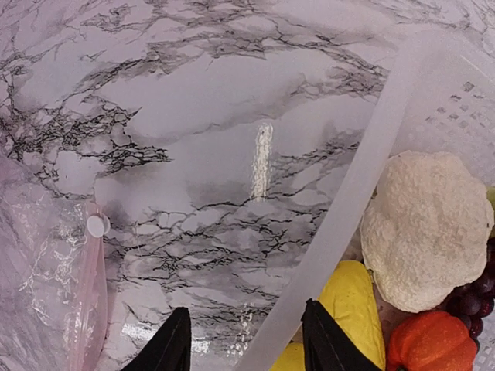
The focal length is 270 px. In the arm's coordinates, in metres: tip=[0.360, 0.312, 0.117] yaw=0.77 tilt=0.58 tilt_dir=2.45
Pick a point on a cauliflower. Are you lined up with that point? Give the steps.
Cauliflower: at (427, 223)
Spot straight below the gripper: (252, 266)
Error right in the image ≈ 0.105 m
Error up in the image ≈ 0.031 m
Image right, in the arm's axes = (cos(yaw), sin(yaw)) = (cos(0.77), sin(0.77)) = (0.718, 0.696)
Image up, in the arm's axes = (-sin(yaw), cos(yaw)) = (-0.696, 0.718)
Move = error right · image right + error up · image up = 0.105 · (0.718, 0.696) + 0.031 · (-0.696, 0.718) = (0.054, 0.095) m
New position = tip + move = (0.360, 0.312) + (0.054, 0.095) = (0.414, 0.407) m
Distance to move = √(0.054² + 0.095²) = 0.109 m
Lined up (within 0.02 m)? 0.109 ≥ 0.02, so no
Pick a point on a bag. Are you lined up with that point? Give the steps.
Bag: at (52, 263)
Spot straight below the gripper: (252, 266)
Error right in the image ≈ -0.198 m
Error up in the image ≈ -0.010 m
Image right, in the arm's axes = (cos(yaw), sin(yaw)) = (cos(0.77), sin(0.77)) = (0.718, 0.696)
Image up, in the arm's axes = (-sin(yaw), cos(yaw)) = (-0.696, 0.718)
Move = error right · image right + error up · image up = -0.198 · (0.718, 0.696) + (-0.010) · (-0.696, 0.718) = (-0.135, -0.145) m
New position = tip + move = (0.360, 0.312) + (-0.135, -0.145) = (0.225, 0.167) m
Distance to move = √((-0.135)² + (-0.145)²) = 0.198 m
Lined up (within 0.02 m)? 0.198 ≥ 0.02, so no
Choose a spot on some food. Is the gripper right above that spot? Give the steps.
Food: at (434, 339)
Spot straight below the gripper: (252, 266)
Error right in the image ≈ 0.121 m
Error up in the image ≈ -0.048 m
Image right, in the arm's axes = (cos(yaw), sin(yaw)) = (cos(0.77), sin(0.77)) = (0.718, 0.696)
Image up, in the arm's axes = (-sin(yaw), cos(yaw)) = (-0.696, 0.718)
Move = error right · image right + error up · image up = 0.121 · (0.718, 0.696) + (-0.048) · (-0.696, 0.718) = (0.120, 0.050) m
New position = tip + move = (0.360, 0.312) + (0.120, 0.050) = (0.480, 0.362) m
Distance to move = √(0.120² + 0.050²) = 0.130 m
Lined up (within 0.02 m)? 0.130 ≥ 0.02, so no
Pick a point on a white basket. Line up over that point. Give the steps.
White basket: at (435, 106)
Spot straight below the gripper: (252, 266)
Error right in the image ≈ 0.182 m
Error up in the image ≈ 0.136 m
Image right, in the arm's axes = (cos(yaw), sin(yaw)) = (cos(0.77), sin(0.77)) = (0.718, 0.696)
Image up, in the arm's axes = (-sin(yaw), cos(yaw)) = (-0.696, 0.718)
Move = error right · image right + error up · image up = 0.182 · (0.718, 0.696) + 0.136 · (-0.696, 0.718) = (0.036, 0.224) m
New position = tip + move = (0.360, 0.312) + (0.036, 0.224) = (0.396, 0.536) m
Distance to move = √(0.036² + 0.224²) = 0.227 m
Lined up already (within 0.02 m)? 0.227 ≥ 0.02, so no
